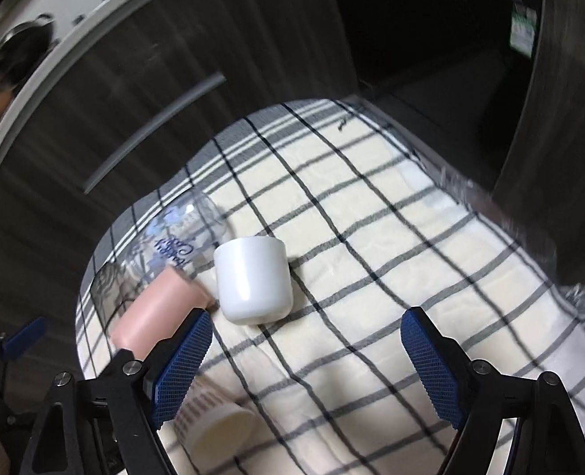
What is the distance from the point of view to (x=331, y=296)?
24.4 centimetres

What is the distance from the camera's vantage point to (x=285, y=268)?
0.232 m

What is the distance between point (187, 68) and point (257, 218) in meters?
0.595

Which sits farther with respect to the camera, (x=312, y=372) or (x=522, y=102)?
(x=522, y=102)

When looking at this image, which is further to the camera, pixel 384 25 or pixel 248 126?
pixel 384 25

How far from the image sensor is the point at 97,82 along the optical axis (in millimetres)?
501

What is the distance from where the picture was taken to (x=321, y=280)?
10.00 inches

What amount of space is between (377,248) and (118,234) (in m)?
0.415

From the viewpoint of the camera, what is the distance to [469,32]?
30.3 centimetres

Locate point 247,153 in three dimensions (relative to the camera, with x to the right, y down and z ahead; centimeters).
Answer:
(-6.4, -11.7, 36.8)

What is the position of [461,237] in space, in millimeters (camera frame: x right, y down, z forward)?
(158, 0, 222)

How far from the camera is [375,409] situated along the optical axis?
18.5 centimetres

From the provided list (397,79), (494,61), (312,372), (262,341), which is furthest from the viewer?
(397,79)

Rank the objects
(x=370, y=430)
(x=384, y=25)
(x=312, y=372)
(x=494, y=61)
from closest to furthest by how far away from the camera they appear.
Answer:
(x=370, y=430) → (x=312, y=372) → (x=494, y=61) → (x=384, y=25)

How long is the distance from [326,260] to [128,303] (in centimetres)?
28.2

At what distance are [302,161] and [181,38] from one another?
56.9cm

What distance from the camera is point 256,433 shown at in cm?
20.4

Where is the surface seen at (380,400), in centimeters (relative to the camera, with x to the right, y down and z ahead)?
(7.1, 13.4, 18.8)

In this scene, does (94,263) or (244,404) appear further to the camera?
(94,263)

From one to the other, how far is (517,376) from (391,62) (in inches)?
29.44

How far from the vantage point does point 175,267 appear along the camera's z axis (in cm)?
28.3

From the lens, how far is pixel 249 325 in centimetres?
25.8

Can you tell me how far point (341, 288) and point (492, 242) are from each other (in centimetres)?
15.3
